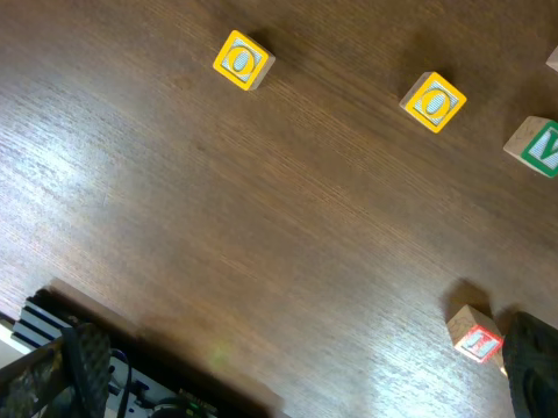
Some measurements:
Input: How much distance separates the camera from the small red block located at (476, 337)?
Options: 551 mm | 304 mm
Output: 304 mm
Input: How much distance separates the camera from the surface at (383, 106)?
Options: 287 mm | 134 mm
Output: 287 mm
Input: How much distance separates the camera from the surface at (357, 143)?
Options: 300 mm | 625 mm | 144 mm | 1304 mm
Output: 300 mm
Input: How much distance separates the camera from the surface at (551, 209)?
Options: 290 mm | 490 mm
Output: 290 mm
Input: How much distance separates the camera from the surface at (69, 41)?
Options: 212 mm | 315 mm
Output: 315 mm
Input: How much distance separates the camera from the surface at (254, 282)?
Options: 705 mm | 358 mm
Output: 358 mm
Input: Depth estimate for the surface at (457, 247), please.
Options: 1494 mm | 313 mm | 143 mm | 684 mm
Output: 313 mm
